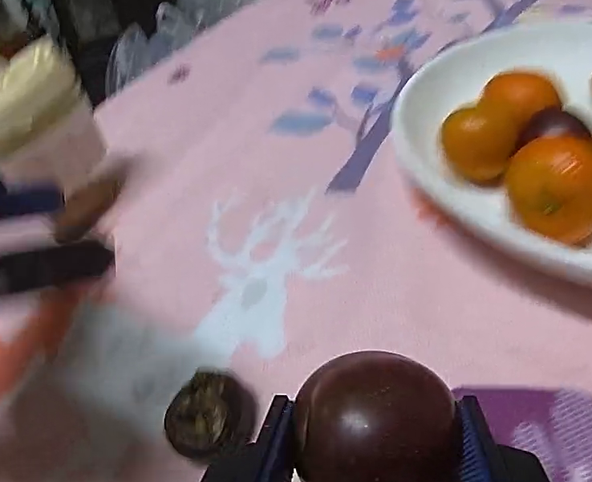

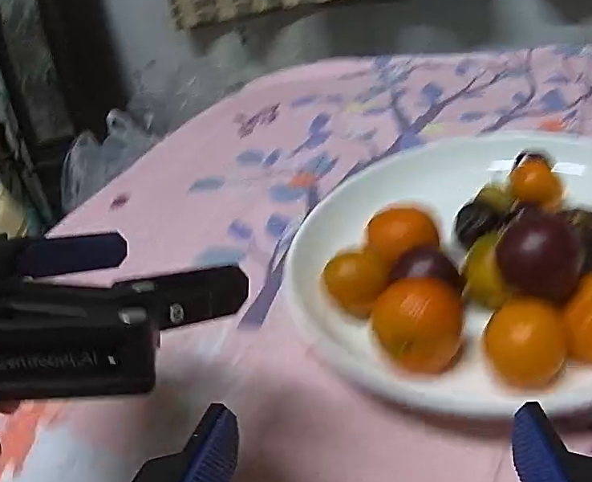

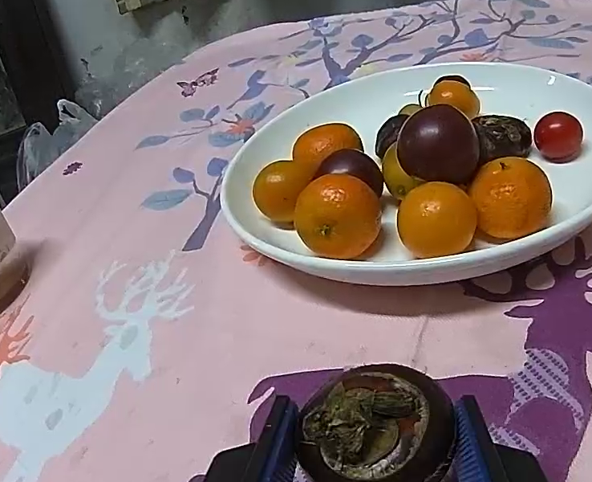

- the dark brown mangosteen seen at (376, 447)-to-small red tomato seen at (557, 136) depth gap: 6.2 inches
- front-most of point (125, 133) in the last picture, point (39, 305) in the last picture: Point (39, 305) in the last picture
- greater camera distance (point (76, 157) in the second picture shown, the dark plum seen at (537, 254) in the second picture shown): Point (76, 157) in the second picture shown
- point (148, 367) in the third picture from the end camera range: 8.5 inches
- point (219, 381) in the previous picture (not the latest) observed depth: 10.6 inches
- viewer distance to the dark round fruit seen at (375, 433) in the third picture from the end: 3.7 inches
